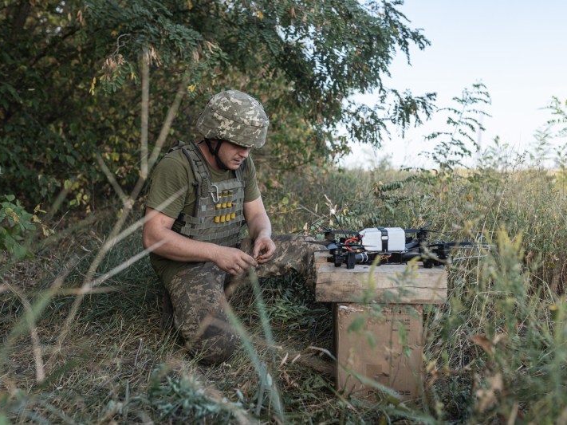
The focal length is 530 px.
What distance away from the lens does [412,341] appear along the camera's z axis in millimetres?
2669

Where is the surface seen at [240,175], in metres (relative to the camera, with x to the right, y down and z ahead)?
(-0.31, -0.27, 3.80)

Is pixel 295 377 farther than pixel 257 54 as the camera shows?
No

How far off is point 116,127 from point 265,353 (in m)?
4.39

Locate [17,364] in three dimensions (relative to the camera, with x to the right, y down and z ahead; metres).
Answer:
(-1.57, 0.90, 3.18)

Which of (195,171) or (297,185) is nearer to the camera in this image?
(195,171)

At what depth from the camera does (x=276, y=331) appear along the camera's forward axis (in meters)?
3.67

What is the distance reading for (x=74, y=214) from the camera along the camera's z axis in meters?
6.91

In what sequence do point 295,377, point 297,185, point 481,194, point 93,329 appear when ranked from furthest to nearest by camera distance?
point 297,185
point 481,194
point 93,329
point 295,377

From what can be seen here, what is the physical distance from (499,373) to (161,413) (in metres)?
1.42

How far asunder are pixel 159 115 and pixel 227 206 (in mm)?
3864

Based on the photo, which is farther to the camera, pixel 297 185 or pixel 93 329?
pixel 297 185

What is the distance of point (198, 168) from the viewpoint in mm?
3483

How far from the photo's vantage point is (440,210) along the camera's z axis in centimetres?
459

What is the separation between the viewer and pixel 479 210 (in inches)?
163

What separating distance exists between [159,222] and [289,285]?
1.24m

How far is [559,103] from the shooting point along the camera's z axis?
4574mm

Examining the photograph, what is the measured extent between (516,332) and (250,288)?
189 centimetres

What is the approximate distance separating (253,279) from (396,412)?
161 centimetres

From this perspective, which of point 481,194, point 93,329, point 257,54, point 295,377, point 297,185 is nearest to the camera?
point 295,377

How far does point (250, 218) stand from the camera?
4030mm

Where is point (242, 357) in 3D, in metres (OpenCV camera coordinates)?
(-0.25, 0.88, 3.25)

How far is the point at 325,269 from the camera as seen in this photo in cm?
278
